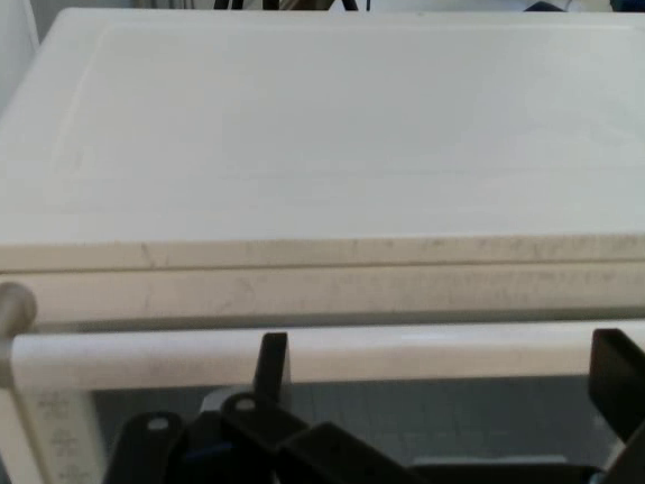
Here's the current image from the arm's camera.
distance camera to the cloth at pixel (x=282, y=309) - no cloth visible
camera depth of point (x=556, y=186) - 36 cm
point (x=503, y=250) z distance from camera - 33 cm
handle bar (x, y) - (x=312, y=350)
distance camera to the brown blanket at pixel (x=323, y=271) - not in view
